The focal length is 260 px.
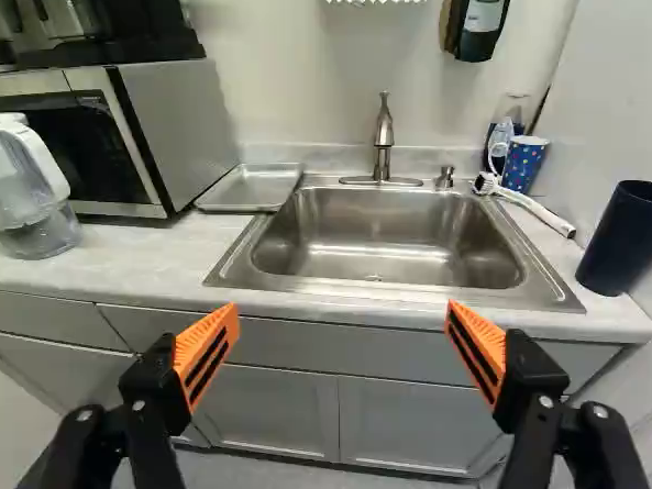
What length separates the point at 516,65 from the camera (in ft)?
2.21

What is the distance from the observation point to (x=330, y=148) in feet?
2.84

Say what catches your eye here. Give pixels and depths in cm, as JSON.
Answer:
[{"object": "shallow metal tray", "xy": [250, 188], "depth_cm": 79.0}, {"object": "dark blue cup", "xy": [632, 239], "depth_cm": 33.5}, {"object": "sink", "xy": [387, 239], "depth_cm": 83.9}, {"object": "blue dotted cup", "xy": [525, 164], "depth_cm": 64.4}]

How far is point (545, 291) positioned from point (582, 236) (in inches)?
8.12

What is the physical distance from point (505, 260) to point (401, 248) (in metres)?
0.33

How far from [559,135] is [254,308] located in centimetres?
78.9

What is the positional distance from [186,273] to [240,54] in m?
0.66

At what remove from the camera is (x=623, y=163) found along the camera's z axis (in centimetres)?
42.1

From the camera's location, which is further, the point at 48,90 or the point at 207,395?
the point at 207,395

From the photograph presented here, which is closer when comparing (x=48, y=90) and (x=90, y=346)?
(x=48, y=90)

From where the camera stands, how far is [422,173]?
850mm

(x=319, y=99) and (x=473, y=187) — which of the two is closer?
(x=473, y=187)

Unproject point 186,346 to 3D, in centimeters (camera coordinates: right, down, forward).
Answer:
(-6.9, 5.1, 13.4)

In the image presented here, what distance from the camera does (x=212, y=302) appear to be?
44.7 centimetres

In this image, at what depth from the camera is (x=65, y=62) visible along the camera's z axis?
0.48 metres

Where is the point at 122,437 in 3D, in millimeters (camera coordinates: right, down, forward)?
(-81, 77, 105)

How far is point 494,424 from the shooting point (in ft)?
1.86

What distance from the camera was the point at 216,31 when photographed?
75.0cm
